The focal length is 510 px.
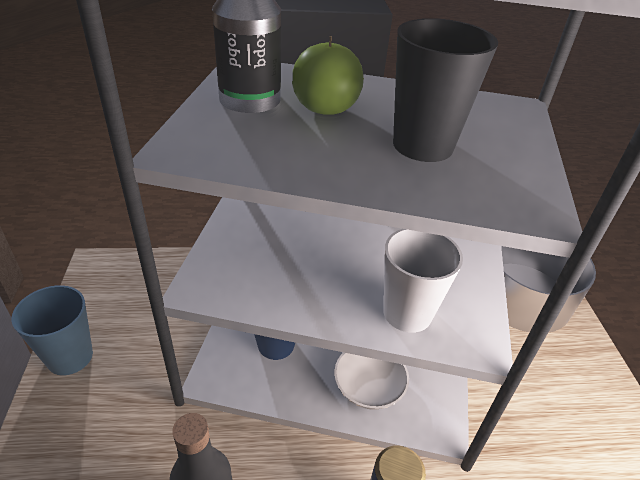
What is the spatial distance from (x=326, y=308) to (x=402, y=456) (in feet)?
0.581

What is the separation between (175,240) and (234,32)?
164.3 cm

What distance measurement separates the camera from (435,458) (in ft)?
2.204

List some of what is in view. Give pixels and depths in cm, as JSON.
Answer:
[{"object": "cup", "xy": [437, 84], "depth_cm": 42.9}]

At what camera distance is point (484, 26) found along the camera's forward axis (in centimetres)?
421.6

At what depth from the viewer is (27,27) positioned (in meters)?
3.400

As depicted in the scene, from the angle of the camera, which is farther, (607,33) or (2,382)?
(607,33)

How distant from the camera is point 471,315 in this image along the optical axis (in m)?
0.596

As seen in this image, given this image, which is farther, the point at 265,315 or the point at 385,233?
the point at 385,233

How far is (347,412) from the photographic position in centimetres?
70.0

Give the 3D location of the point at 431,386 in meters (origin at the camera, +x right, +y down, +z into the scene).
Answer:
(0.162, 0.212, 0.739)

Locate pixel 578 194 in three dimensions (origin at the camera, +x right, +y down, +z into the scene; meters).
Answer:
(1.245, -0.219, 2.452)

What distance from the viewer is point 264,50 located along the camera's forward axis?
1.654 ft

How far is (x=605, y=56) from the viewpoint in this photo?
386.0cm

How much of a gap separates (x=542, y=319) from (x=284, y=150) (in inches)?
11.30

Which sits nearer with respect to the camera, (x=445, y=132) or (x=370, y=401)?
(x=445, y=132)

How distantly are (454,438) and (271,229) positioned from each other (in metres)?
0.372

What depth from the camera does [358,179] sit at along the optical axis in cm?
46.1
